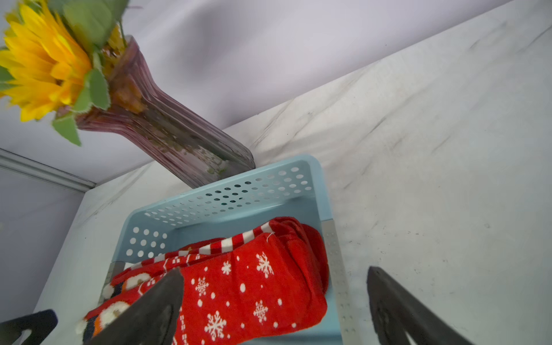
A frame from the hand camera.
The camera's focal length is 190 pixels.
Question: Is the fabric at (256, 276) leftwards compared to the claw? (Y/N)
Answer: Y

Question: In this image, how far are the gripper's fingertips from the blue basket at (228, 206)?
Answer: I'd put it at 19.1 centimetres.

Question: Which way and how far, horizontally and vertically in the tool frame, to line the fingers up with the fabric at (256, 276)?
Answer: Go 1.8 centimetres left and 9.5 centimetres down.

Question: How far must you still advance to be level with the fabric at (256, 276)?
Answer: 7.0 centimetres or so.

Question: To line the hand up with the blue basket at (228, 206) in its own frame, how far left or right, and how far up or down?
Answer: You'd move 6.4 centimetres left and 8.0 centimetres down.

